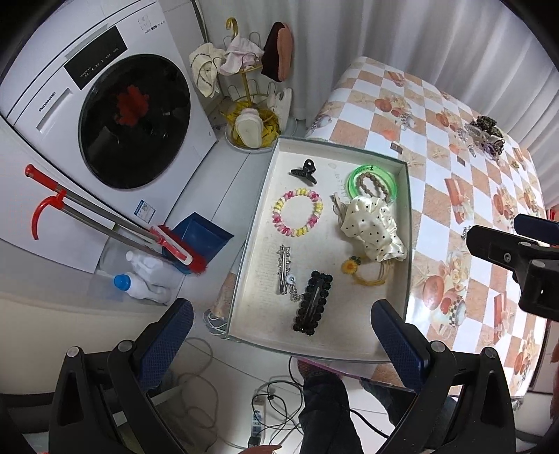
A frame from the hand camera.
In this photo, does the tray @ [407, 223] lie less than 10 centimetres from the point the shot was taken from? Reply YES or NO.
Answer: NO.
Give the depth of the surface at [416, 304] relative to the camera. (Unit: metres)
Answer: 0.258 metres.
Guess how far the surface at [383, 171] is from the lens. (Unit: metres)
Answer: 0.300 metres.
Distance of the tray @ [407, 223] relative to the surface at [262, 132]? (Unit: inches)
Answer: 33.8 inches.
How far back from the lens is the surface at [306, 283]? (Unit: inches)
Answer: 10.7 inches.
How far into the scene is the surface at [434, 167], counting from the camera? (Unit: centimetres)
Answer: 32.6 centimetres.
